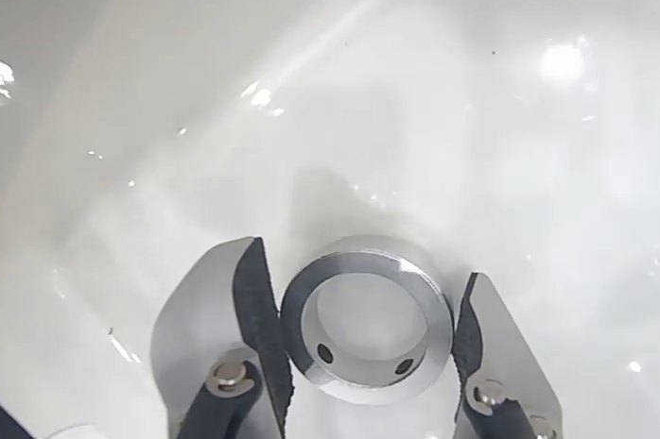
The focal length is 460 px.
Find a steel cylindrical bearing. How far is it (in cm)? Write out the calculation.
Position in the image: (337, 369)
Edges: (335, 244), (397, 400)
Apparent size = √((397 - 335)² + (400 - 244)²) = 168 px
Real size ≈ 5.1 cm
Depth = focal length · real size / apparent size = 460 · 5.1 / 168 = 14.0 cm
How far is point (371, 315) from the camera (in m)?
0.141
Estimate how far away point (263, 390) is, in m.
0.086
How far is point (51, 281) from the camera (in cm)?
15.9
